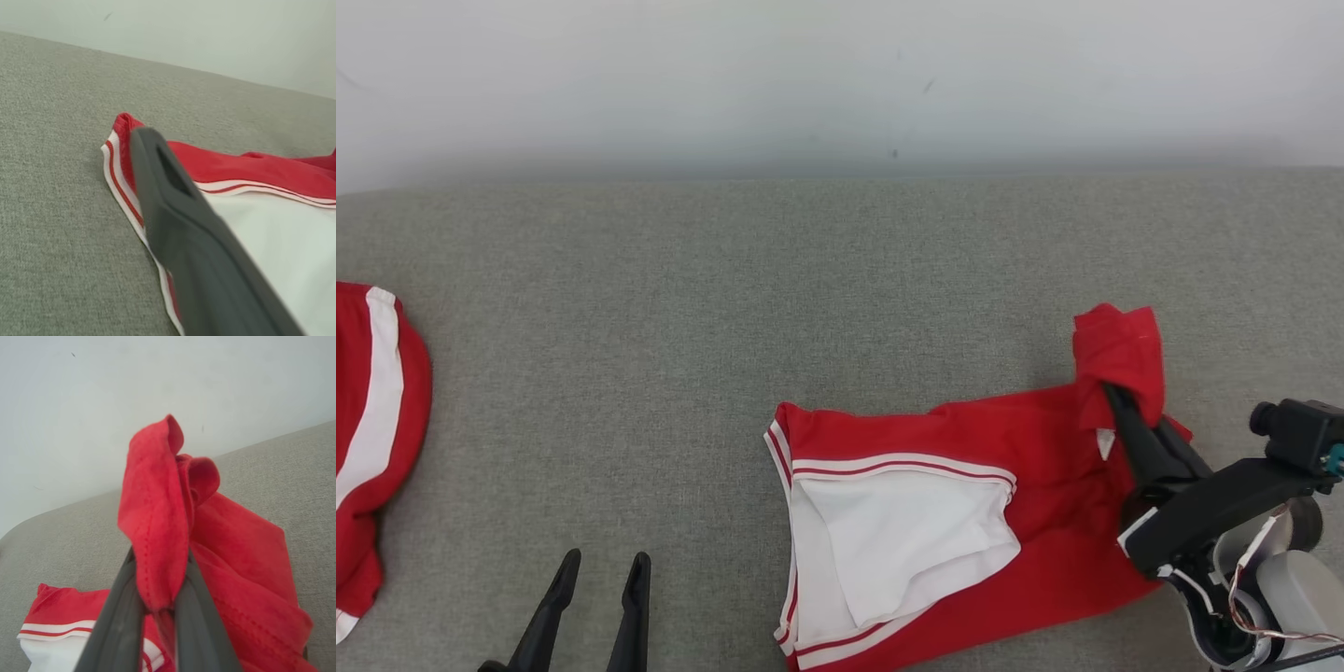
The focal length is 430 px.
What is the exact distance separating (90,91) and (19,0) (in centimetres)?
29.1

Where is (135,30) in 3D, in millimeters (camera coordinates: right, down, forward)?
(-46, -211, 657)

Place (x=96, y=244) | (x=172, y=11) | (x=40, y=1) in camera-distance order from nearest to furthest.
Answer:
(x=96, y=244) → (x=40, y=1) → (x=172, y=11)

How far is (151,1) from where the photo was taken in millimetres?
638

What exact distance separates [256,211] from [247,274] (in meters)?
0.201

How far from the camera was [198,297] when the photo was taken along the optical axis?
76mm

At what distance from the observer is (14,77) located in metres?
0.308

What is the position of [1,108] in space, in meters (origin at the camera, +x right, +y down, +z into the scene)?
(-0.109, -0.038, 0.268)

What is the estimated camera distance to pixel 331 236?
0.283 m

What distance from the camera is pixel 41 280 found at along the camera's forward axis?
0.192 metres

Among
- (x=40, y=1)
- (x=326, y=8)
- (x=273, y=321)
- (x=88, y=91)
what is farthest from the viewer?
(x=326, y=8)

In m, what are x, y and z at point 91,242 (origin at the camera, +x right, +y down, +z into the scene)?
(-0.038, 0.038, 0.221)

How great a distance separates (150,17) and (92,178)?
46.3 cm

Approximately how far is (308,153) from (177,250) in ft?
1.218

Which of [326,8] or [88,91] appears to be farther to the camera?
[326,8]

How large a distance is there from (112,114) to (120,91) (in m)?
0.052

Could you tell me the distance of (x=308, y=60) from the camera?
84.6 cm

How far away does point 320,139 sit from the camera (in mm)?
485

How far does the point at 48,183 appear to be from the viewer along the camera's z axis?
0.235m

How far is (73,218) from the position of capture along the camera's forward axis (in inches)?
8.91

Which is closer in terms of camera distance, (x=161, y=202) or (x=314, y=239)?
(x=161, y=202)

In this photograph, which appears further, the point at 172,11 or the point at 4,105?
the point at 172,11

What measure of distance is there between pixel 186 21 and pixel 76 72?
36.8cm
